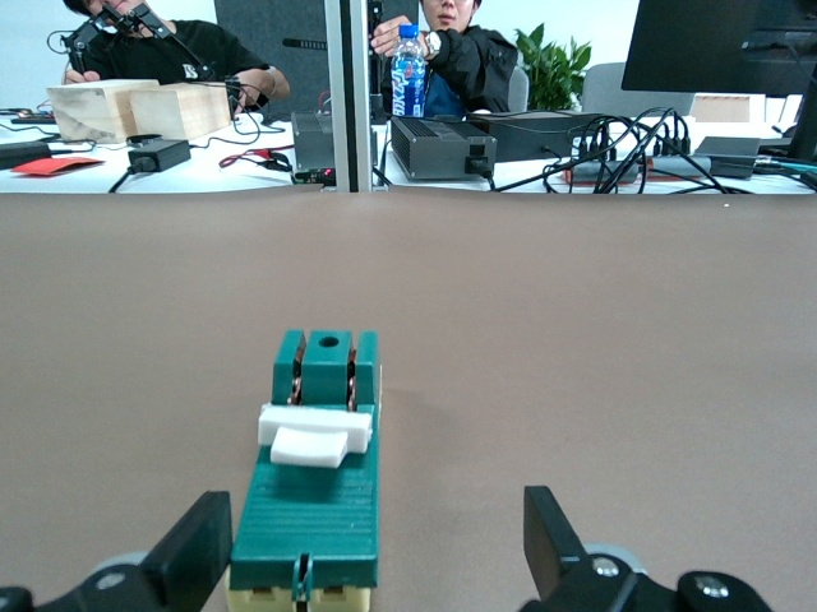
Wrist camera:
finger alignment to the load switch at x=313, y=497	left: 0.8 inches; up: 0.1 inches
